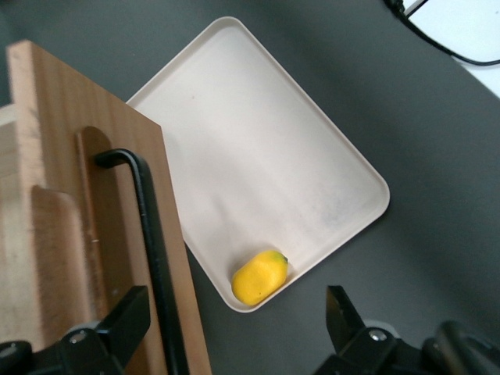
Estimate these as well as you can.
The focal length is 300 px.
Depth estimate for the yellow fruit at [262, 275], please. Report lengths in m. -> 0.38 m.
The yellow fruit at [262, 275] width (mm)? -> 49 mm.
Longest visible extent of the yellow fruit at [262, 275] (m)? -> 0.08 m.
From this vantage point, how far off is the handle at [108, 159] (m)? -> 0.20 m.
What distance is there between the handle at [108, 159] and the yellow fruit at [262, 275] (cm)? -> 25 cm.
